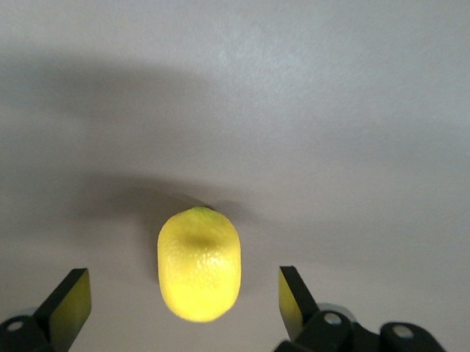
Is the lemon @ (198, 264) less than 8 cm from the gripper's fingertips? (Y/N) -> Y
